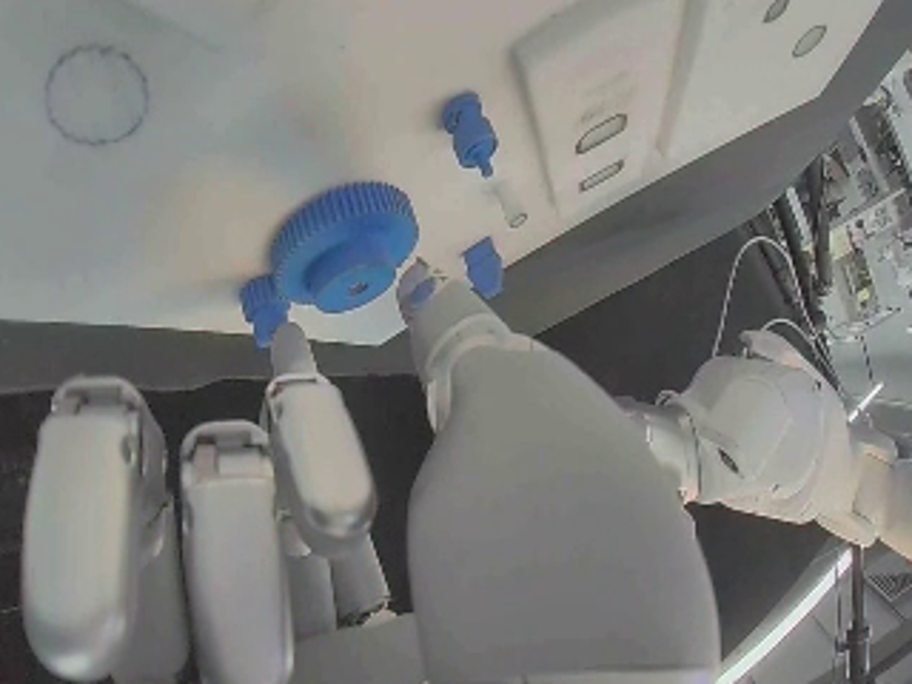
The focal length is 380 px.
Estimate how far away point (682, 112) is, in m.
0.128
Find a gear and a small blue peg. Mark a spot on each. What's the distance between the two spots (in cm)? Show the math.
Gear: at (337, 243), depth ≈ 13.5 cm
Small blue peg: at (471, 132), depth ≈ 10.6 cm
Offset in the image plane ≈ 4.9 cm
Depth offset = 13.5 - 10.6 = 2.9 cm
Straight-line distance = sqrt(offset in the image plane^2 + depth offset^2) = sqrt(4.9^2 + 2.9^2) = 5.7 cm
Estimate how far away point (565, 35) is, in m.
0.086
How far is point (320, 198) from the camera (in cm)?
12.5
